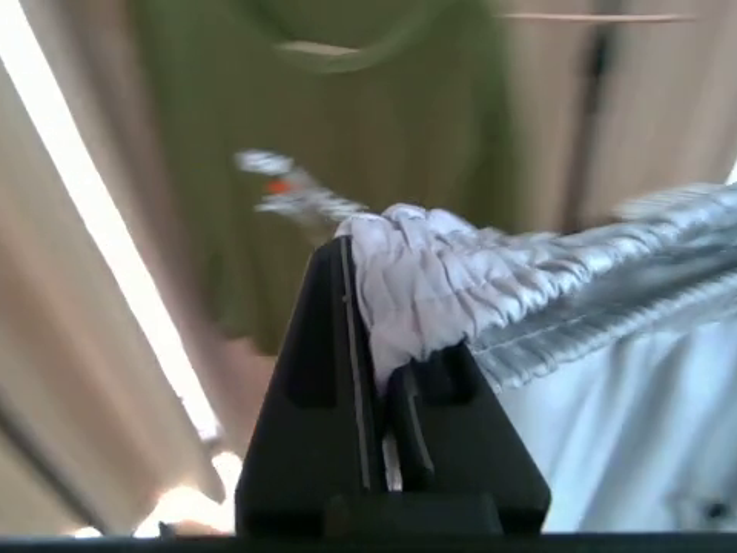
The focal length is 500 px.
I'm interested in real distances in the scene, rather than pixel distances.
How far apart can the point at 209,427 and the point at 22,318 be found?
33.8cm

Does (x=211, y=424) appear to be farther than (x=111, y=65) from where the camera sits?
Yes

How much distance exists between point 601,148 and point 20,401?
936 millimetres

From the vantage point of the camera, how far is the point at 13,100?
0.42 metres

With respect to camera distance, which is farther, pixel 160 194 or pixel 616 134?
pixel 616 134

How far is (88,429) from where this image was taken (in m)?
0.70

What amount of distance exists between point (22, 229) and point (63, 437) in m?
0.35

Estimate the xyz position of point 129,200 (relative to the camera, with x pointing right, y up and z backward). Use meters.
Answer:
(-0.272, 0.087, -0.548)

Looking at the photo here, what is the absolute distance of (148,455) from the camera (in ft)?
2.54

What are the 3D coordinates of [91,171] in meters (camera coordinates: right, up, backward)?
(-0.294, 0.112, -0.504)

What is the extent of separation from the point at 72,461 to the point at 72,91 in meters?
0.56

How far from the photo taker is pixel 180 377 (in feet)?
2.33

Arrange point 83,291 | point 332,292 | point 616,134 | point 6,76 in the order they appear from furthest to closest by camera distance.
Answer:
1. point 616,134
2. point 83,291
3. point 6,76
4. point 332,292

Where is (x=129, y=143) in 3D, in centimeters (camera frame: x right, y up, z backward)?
(-26.1, 14.6, -52.4)

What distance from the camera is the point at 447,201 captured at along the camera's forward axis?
0.35 meters

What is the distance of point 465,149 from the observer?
0.32 metres

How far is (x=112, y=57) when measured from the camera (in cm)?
47.2

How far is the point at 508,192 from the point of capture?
33.1 centimetres

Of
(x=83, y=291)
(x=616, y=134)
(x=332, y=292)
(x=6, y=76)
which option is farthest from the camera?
(x=616, y=134)

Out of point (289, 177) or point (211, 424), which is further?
point (211, 424)

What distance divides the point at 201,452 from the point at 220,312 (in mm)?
261

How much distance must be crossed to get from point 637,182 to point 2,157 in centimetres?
95.8

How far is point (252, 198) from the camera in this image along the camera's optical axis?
52.9 centimetres
